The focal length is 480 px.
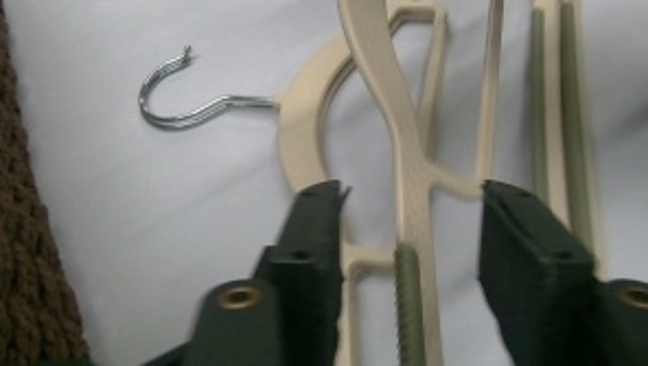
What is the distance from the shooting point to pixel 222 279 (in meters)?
0.188

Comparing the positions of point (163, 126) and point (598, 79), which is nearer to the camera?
point (598, 79)

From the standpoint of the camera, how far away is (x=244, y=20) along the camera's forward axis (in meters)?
0.280

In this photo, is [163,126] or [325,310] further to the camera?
[163,126]

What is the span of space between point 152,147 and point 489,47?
0.571 ft

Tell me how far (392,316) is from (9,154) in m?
0.175

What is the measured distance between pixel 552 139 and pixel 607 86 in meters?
0.046

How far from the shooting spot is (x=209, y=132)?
0.234m

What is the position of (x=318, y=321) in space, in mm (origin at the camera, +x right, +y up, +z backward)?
(-1, -23, -78)

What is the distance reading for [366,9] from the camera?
167 millimetres

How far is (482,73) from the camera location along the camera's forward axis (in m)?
0.226

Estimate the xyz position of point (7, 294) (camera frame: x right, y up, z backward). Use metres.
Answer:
(-0.093, -0.033, -0.147)

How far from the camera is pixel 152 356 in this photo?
176 millimetres

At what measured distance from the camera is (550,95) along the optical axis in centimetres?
20.8

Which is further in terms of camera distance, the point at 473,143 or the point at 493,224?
the point at 473,143

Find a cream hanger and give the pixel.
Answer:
[410,172]

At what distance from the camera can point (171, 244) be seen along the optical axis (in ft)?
0.661

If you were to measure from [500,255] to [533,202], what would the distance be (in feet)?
0.041
